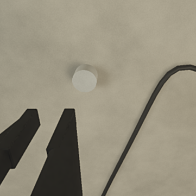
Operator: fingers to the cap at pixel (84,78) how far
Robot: About 7.5 centimeters.
